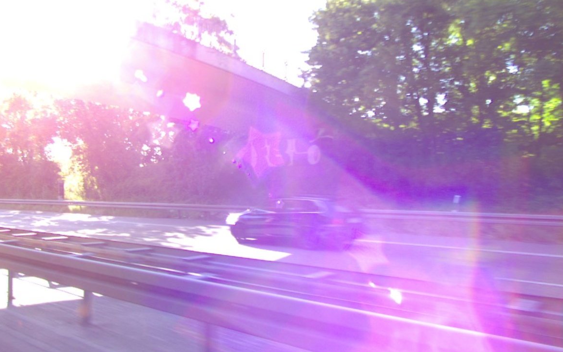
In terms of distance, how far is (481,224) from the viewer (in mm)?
15701

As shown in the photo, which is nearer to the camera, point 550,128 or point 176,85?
point 176,85

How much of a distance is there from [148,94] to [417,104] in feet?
38.5

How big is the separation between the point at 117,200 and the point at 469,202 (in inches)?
928

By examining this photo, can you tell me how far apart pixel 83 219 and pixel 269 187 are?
417 inches

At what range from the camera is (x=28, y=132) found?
32.7 metres

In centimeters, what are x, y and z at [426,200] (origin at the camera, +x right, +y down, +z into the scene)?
(617, 103, 2101)

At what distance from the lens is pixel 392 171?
71.9 feet

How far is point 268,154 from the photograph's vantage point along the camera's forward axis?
32.2m

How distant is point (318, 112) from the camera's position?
23.3 m

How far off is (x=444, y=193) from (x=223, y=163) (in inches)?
502

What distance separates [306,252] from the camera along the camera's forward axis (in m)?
12.7

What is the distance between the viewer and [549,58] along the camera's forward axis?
58.9ft

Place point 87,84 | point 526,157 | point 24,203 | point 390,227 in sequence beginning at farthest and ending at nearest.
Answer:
point 24,203, point 526,157, point 87,84, point 390,227

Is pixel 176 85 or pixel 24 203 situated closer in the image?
pixel 176 85

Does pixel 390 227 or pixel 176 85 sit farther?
pixel 176 85

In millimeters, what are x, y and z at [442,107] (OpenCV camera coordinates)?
(6760, -2800, 20742)

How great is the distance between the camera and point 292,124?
1057 inches

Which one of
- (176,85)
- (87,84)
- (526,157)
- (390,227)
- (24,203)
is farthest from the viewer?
(24,203)

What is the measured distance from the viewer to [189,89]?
1799cm

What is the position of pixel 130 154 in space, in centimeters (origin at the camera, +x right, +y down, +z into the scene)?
(-1137, -161, 3570)

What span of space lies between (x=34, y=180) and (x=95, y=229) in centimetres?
2478

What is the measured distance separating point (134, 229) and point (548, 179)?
16737 millimetres
